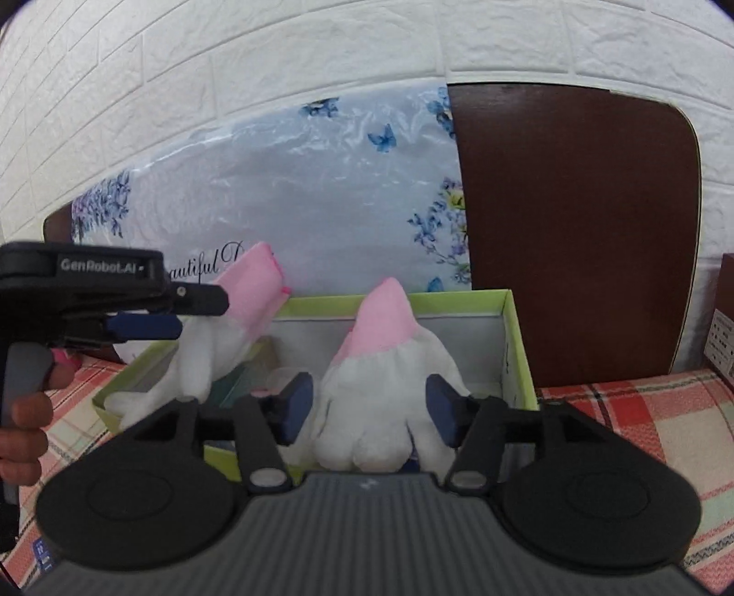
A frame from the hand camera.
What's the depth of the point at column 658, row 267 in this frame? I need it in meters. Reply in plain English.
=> Approximately 0.199 m.
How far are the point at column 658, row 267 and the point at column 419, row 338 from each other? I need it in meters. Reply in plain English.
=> Roughly 0.209 m in a straight line.
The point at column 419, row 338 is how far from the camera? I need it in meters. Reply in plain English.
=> Roughly 0.204 m from the viewpoint.
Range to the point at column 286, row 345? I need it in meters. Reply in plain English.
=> Estimated at 0.300 m.
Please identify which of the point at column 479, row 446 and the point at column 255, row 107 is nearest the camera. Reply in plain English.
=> The nearer one is the point at column 479, row 446.
